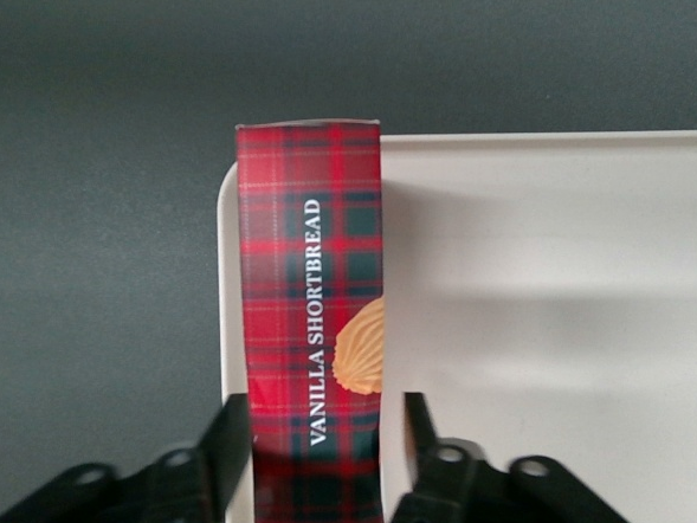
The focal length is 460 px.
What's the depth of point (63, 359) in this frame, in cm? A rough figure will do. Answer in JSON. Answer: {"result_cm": 24}
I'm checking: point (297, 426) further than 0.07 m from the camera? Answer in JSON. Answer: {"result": true}
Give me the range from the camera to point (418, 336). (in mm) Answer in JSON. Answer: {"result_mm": 229}
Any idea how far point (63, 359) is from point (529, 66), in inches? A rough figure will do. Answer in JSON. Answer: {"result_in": 11}
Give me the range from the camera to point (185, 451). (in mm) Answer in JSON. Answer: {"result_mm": 116}
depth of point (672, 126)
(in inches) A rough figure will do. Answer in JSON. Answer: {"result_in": 9}
